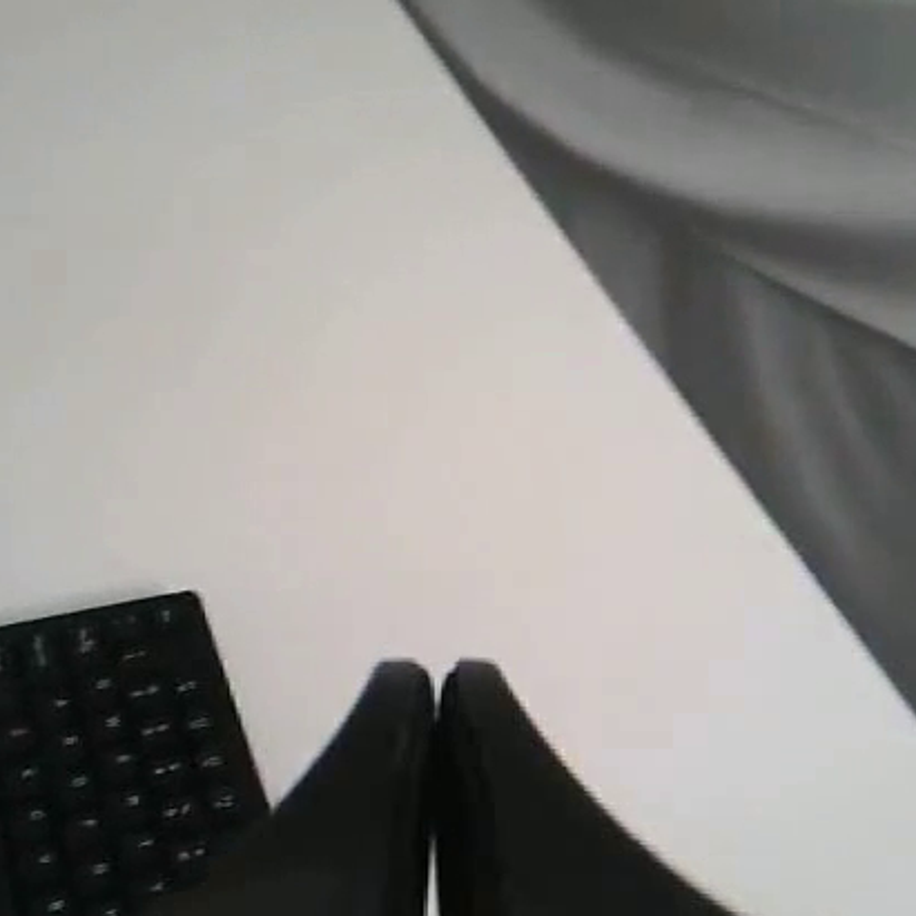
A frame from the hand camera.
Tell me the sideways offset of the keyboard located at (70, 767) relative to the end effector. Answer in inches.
Left: 5.7 in
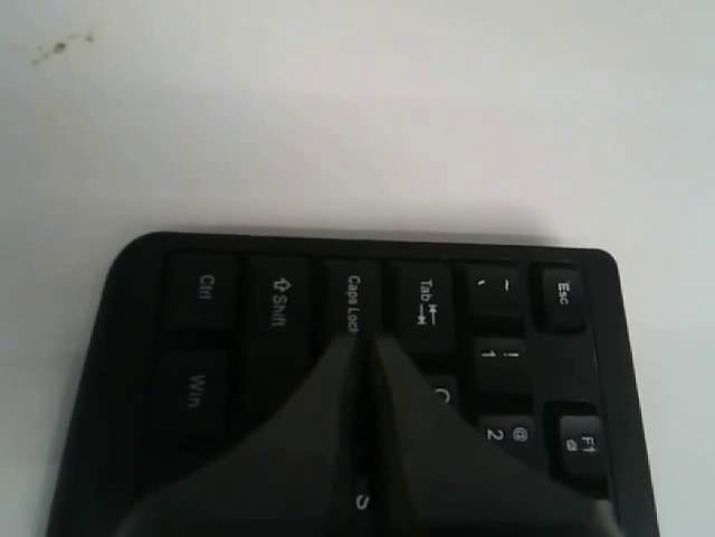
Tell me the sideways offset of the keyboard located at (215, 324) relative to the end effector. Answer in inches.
Left: 1.4 in
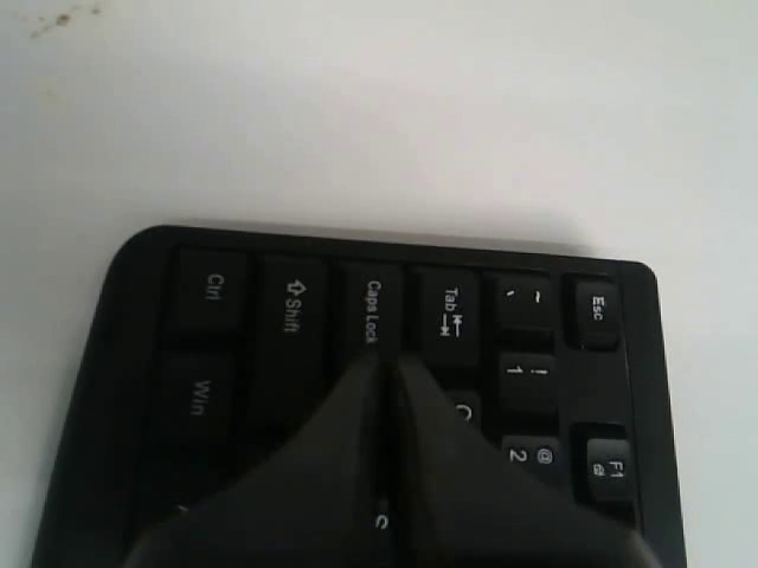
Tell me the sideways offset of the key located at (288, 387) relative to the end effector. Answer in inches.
Left: 0.8 in
